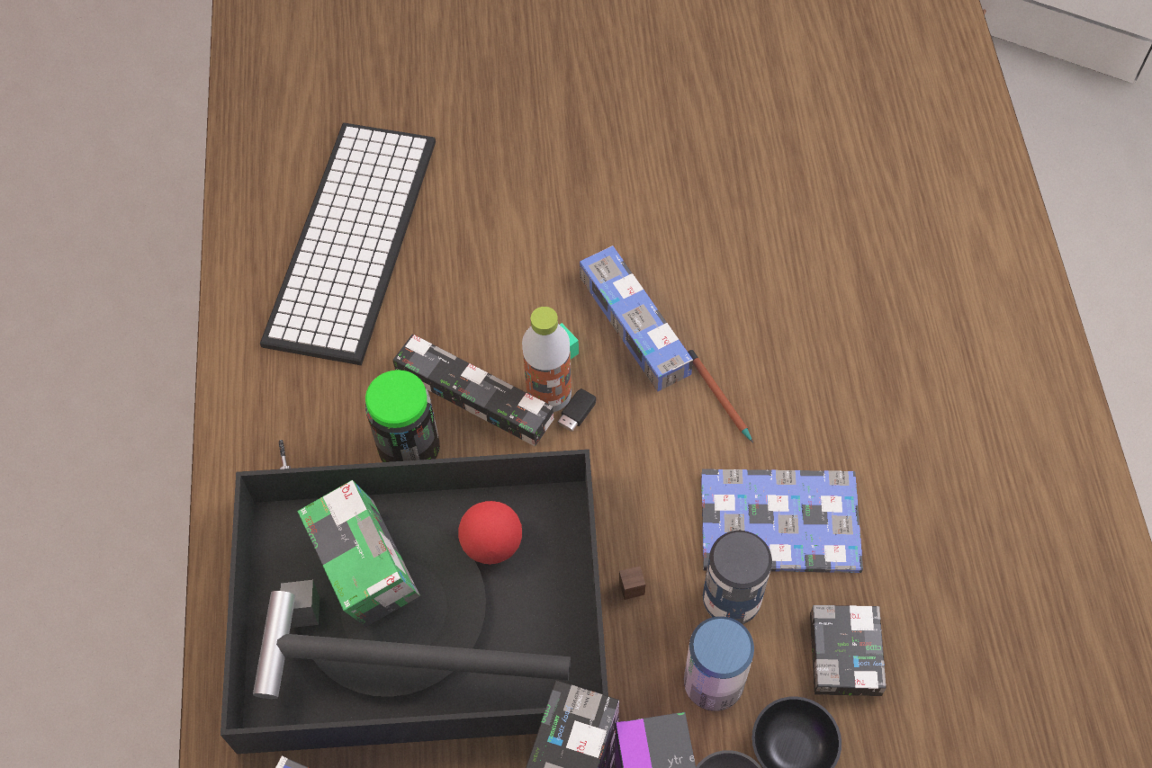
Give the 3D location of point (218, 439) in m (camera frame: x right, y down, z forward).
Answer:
(-0.431, 0.067, 1.699)

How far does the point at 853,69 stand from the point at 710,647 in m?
0.919

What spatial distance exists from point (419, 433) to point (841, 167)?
27.41 inches

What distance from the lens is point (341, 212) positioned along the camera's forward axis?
1840mm

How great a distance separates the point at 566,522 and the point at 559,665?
0.687 feet

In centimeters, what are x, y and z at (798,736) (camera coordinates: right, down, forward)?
(23.8, 37.7, 150.8)

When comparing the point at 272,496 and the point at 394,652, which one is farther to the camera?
the point at 272,496

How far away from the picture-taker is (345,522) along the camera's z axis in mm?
1533

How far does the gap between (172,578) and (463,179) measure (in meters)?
1.062

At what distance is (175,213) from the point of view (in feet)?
9.591

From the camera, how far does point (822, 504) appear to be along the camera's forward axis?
1.632 m

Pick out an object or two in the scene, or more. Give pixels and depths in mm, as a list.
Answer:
- can (736, 576): 1473 mm

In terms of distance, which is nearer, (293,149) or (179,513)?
(293,149)

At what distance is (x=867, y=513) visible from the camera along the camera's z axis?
5.373 ft

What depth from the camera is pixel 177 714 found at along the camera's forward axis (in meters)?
2.406

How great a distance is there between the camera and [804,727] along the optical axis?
4.963 feet

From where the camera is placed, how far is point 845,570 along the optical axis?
5.240 feet
